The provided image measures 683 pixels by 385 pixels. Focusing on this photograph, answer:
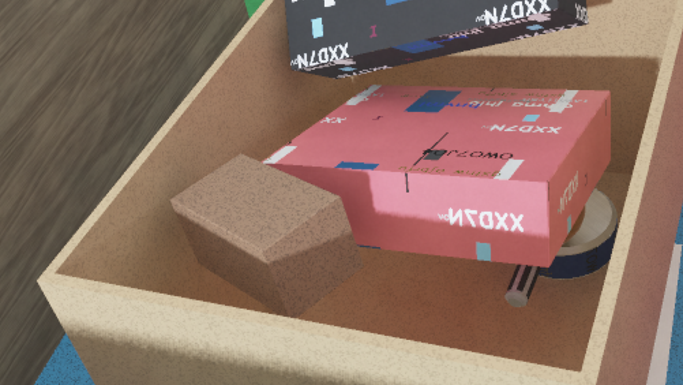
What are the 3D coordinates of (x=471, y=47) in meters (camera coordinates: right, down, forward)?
(0.096, -0.107, 0.700)

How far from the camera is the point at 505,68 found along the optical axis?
2.591ft

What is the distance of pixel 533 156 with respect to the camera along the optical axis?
0.558 m

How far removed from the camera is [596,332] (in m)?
0.419

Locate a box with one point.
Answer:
(458, 167)

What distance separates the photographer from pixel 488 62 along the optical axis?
0.791 meters

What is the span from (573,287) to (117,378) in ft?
1.174

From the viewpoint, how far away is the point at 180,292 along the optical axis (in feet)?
2.090

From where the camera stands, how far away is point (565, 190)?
558mm

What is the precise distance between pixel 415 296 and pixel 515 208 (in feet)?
0.766

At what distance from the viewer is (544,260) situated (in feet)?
1.765

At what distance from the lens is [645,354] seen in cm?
61.7

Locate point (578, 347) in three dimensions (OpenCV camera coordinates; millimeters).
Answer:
(172, 112, 684)
